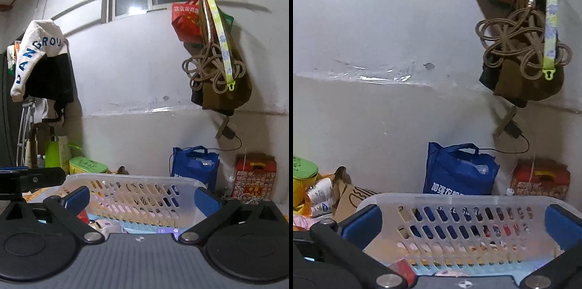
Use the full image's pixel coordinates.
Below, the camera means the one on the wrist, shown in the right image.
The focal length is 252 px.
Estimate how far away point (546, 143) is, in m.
1.043
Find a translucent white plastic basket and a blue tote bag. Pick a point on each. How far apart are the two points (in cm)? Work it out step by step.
Translucent white plastic basket: pixel (463, 203), depth ≈ 31.8 cm
Blue tote bag: pixel (459, 169), depth ≈ 87.0 cm
Gap in the image plane ≈ 1.2 cm
Depth gap = 87.0 - 31.8 = 55.2 cm
Total distance = √(gap in the image plane² + depth gap²) = √(1.2² + 55.2²) = 55.2 cm
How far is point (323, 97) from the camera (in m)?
0.857
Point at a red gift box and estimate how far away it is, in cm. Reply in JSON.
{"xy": [540, 180], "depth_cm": 103.3}
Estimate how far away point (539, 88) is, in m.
0.746
